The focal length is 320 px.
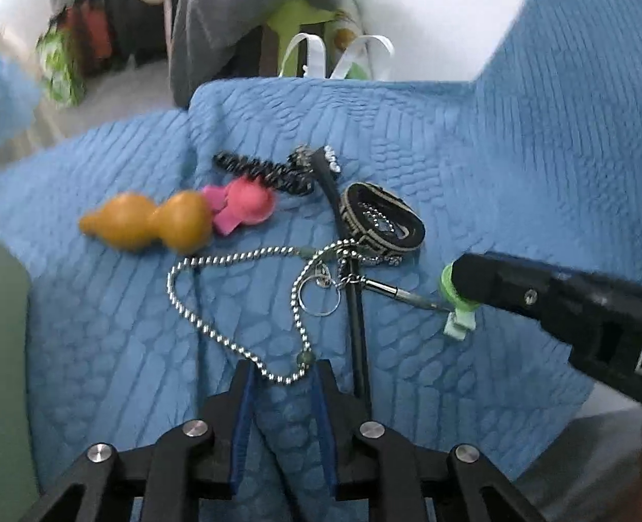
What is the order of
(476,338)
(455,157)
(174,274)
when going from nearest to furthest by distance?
(174,274) → (476,338) → (455,157)

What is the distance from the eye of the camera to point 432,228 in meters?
0.187

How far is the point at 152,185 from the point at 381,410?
171mm

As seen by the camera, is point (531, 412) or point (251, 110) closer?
point (531, 412)

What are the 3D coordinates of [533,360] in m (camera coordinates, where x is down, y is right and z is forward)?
(0.055, 0.129, 0.151)

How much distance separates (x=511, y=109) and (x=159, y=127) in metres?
0.361

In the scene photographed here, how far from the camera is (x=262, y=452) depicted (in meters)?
0.101

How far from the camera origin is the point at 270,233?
0.518 feet

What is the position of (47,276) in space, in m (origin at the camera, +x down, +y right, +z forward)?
(0.005, -0.146, 0.124)

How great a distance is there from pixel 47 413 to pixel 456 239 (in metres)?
0.243

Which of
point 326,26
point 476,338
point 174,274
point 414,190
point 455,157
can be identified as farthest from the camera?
point 326,26

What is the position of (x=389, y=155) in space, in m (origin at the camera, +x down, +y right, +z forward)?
(-0.078, 0.052, 0.222)

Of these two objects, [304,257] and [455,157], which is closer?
[304,257]

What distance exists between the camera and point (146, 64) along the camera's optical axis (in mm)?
1094

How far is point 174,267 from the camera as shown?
130 mm

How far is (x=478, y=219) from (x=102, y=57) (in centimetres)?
160.9

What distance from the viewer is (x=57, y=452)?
0.081m

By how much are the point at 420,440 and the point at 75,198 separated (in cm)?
23.5

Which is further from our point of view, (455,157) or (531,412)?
(455,157)

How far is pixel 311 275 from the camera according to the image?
0.148 m

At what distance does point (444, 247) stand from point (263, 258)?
107 mm

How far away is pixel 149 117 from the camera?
0.671ft

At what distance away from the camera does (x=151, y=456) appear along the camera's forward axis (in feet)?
0.198
